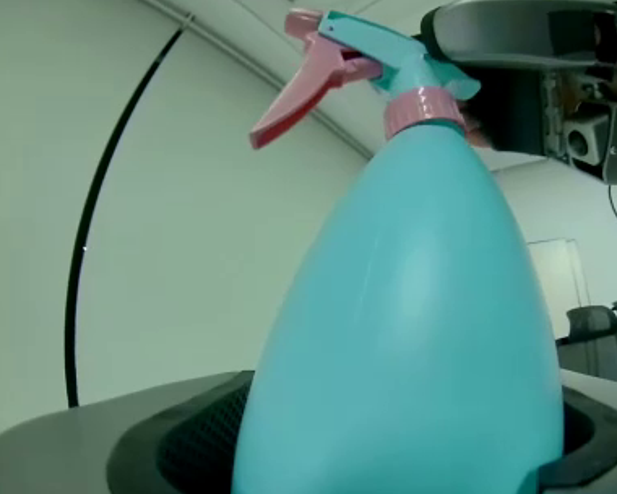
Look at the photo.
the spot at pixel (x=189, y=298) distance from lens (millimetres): 1039
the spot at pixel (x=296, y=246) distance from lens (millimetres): 1460
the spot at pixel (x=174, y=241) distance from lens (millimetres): 1037
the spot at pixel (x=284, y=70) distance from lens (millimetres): 1449
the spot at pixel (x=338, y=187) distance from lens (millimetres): 1797
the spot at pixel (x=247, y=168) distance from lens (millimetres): 1317
